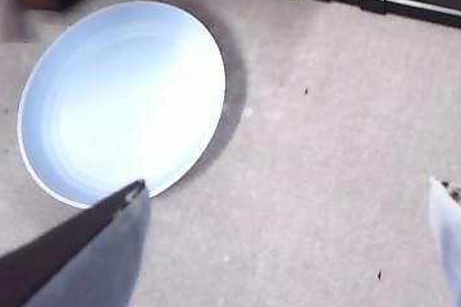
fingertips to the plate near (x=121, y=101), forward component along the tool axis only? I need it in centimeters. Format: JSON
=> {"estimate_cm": 38.5}
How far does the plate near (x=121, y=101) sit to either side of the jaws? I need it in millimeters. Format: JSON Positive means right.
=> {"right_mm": -168}
